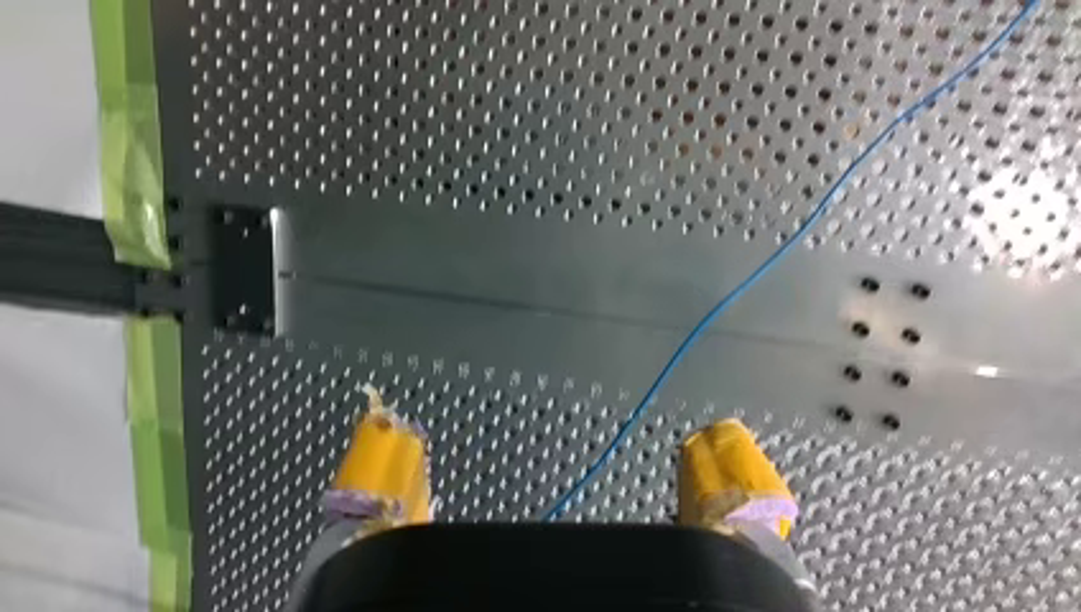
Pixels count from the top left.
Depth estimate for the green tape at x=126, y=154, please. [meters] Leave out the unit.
0.575

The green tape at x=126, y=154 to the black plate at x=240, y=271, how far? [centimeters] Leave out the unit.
12.1

